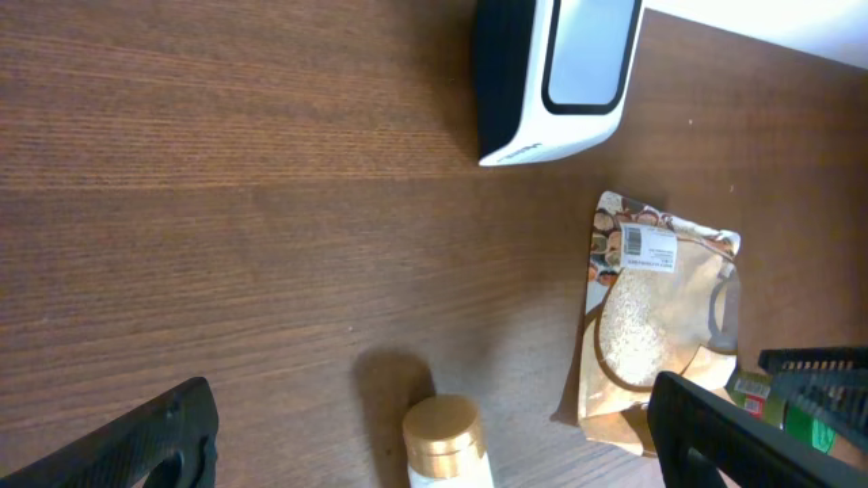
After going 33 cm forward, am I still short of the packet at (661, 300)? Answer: Nope.
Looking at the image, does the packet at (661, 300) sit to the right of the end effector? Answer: Yep.
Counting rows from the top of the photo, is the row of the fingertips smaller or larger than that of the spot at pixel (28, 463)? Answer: Smaller.
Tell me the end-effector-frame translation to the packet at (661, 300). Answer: Right: 18.9 cm, down: 13.1 cm, forward: 23.9 cm.
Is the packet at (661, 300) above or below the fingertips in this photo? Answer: Above.
